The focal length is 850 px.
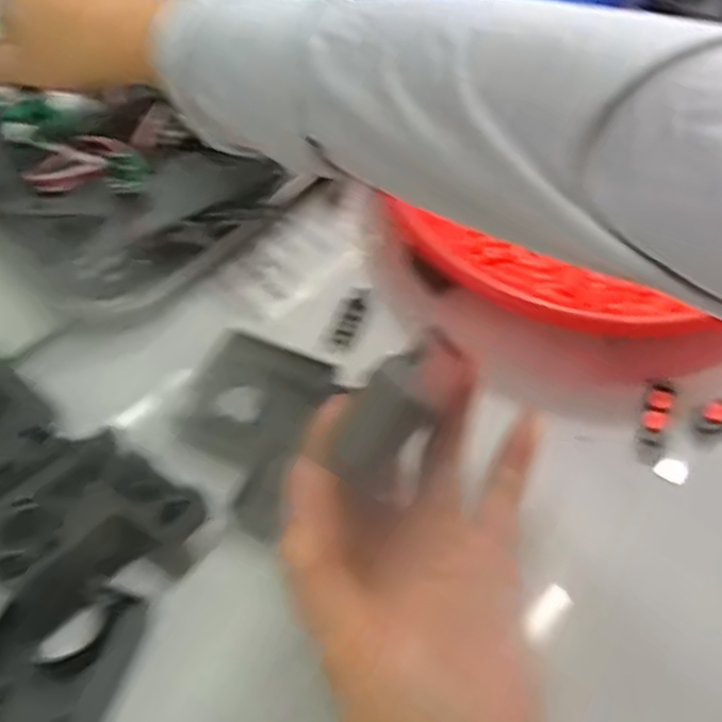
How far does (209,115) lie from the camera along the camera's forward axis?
36.5 centimetres

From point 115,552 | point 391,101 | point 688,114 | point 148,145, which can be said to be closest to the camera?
point 688,114

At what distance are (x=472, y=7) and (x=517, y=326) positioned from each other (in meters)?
0.183

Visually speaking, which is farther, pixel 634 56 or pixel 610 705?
pixel 610 705

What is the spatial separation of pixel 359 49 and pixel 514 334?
17.7 cm

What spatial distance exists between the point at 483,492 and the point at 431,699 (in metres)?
0.073

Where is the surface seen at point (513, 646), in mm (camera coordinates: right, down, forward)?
(52, 95, 301)

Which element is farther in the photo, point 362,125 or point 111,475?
point 111,475

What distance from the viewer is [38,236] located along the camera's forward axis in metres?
0.470

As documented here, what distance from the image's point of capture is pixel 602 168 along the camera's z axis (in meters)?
0.267

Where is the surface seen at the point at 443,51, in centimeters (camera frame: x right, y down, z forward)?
(2.9, -10.9, 28.5)

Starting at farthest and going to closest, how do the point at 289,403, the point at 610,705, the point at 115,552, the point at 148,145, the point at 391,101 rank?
the point at 148,145, the point at 289,403, the point at 115,552, the point at 610,705, the point at 391,101

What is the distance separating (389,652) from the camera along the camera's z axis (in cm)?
26.9

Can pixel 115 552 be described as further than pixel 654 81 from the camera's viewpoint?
Yes

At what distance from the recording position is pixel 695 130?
24.6 cm

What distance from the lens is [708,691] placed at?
34.7cm

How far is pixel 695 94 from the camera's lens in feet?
0.809

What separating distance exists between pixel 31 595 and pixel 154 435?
0.267 ft

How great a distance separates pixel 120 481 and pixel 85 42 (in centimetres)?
20.2

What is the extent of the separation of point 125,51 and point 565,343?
0.837 ft

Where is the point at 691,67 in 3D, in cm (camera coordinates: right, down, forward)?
(10.3, -9.1, 25.1)

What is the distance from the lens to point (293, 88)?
328 mm

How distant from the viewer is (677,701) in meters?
0.346
